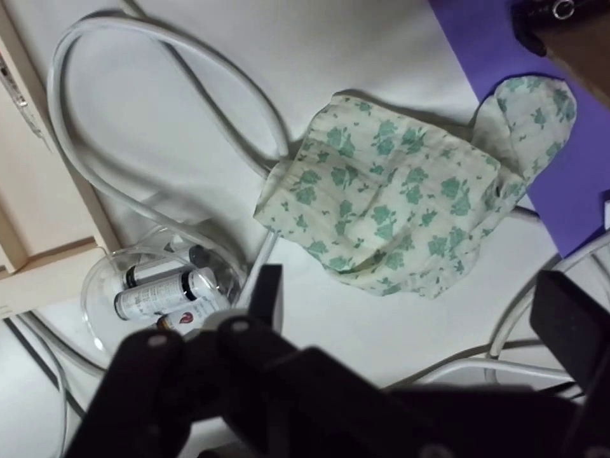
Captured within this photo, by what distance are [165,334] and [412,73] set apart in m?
0.295

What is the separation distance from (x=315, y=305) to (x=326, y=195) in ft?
0.431

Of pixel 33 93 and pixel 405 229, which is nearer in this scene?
pixel 405 229

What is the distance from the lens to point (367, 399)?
8.3 cm

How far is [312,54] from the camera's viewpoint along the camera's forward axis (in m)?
0.350

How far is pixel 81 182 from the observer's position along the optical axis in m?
0.401

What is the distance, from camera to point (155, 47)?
35.9cm

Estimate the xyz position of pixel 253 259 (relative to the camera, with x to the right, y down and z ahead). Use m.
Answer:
(-0.046, 0.028, 0.419)

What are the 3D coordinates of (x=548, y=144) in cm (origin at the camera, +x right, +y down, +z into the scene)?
(17.6, -6.1, 33.1)

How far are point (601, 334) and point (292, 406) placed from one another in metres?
0.087

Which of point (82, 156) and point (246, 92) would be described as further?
point (82, 156)

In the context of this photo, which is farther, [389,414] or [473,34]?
[473,34]

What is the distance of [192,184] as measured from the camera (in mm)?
402

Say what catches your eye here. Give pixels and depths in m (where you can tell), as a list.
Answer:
- white cable (112, 23)
- cloth (384, 197): 0.334 m

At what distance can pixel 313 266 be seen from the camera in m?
0.413

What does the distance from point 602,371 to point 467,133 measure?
28.5cm

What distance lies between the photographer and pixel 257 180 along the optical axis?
0.392 m

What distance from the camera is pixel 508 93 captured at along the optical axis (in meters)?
0.334
